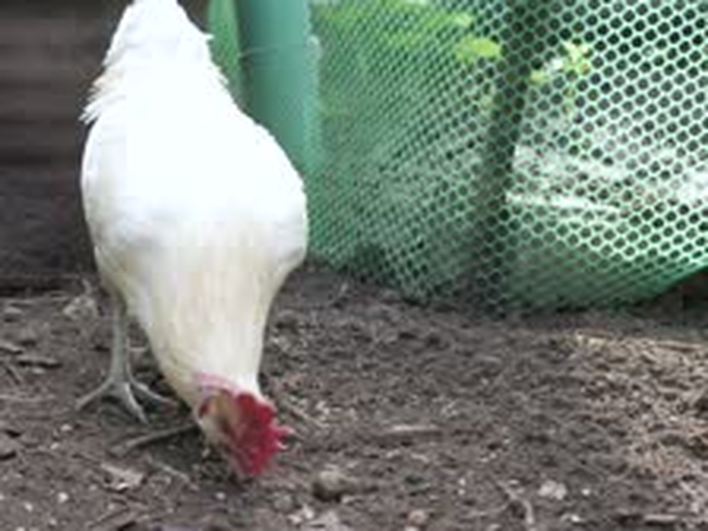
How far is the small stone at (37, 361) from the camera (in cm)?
328.5
